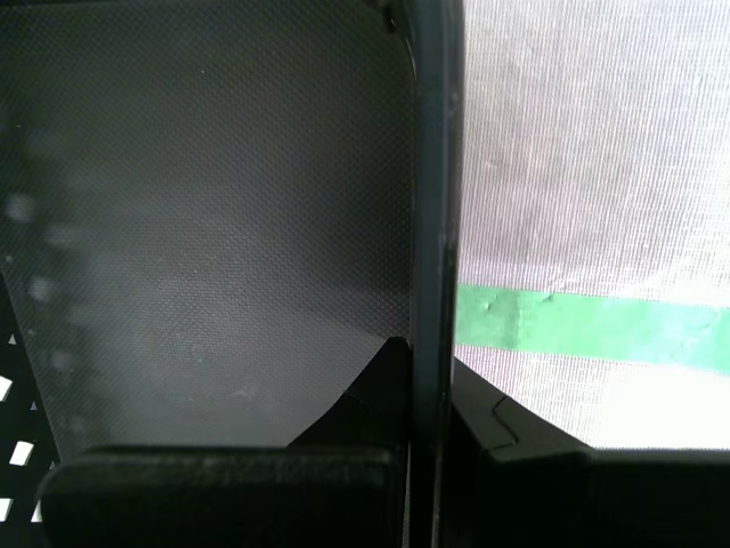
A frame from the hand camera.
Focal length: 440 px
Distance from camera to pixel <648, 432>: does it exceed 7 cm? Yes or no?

yes

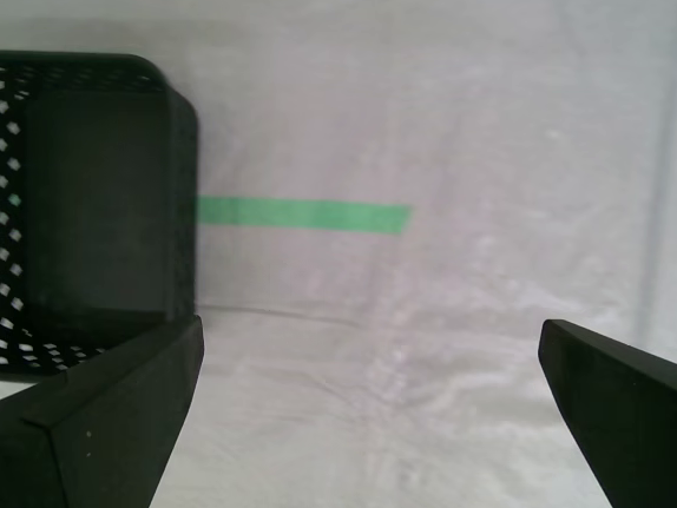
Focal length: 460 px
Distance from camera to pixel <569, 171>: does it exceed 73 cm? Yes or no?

no

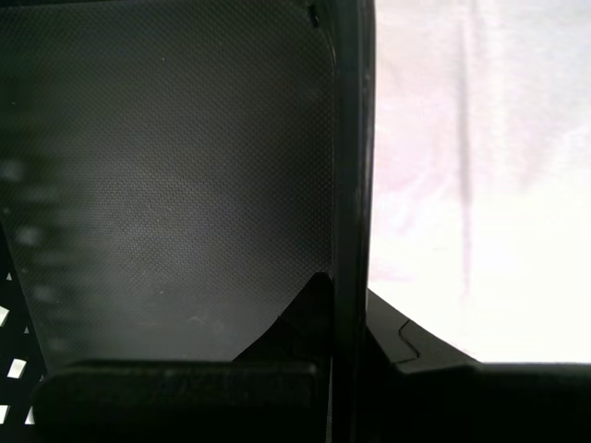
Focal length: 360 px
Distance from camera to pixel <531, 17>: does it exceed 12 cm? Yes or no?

yes

